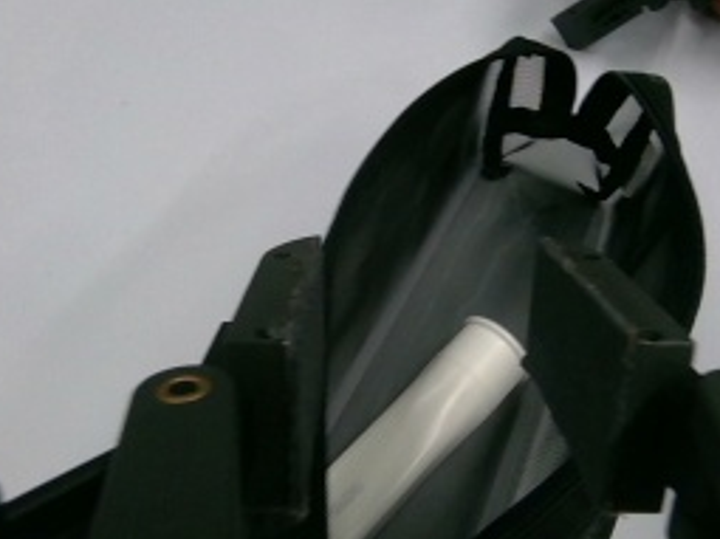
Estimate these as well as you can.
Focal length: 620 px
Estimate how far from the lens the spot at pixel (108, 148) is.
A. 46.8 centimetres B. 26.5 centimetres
B
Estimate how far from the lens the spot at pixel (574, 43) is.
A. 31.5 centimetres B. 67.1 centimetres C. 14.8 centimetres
A
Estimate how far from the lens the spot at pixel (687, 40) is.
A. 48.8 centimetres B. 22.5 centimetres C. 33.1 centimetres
C
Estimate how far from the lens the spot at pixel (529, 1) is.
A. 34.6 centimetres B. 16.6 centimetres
A
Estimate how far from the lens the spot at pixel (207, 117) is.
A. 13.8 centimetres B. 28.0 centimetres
B
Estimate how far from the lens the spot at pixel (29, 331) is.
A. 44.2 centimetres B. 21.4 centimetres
B
